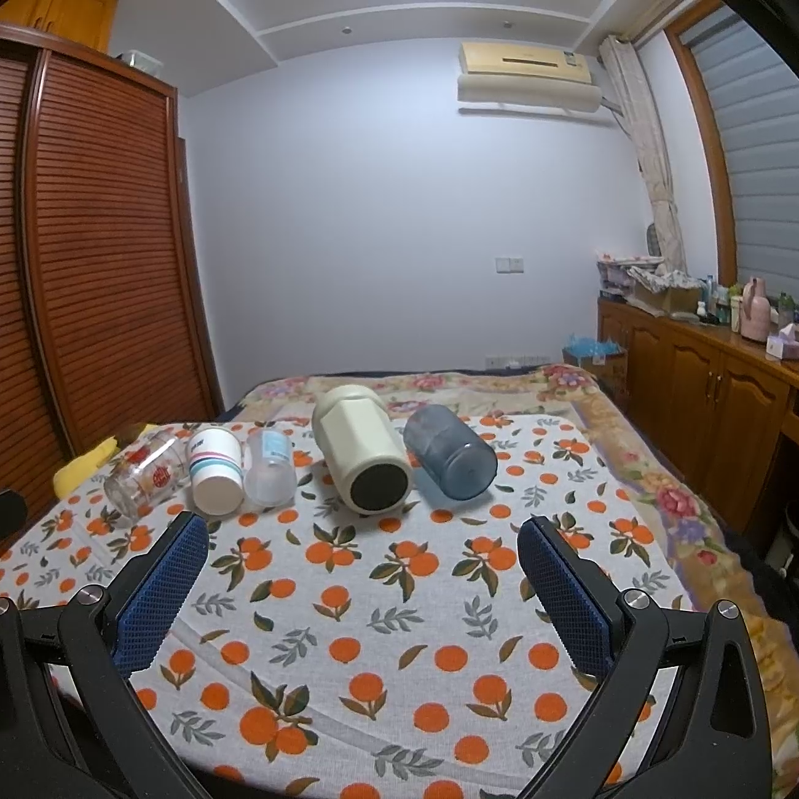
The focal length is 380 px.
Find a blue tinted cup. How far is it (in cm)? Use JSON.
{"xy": [450, 452], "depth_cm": 34.2}
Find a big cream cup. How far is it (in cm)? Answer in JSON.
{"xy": [364, 458], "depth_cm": 32.2}
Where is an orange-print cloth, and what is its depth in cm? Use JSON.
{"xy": [373, 615], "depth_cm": 24.1}
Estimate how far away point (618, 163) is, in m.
1.579
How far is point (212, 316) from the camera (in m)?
2.371
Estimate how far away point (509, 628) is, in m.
0.212
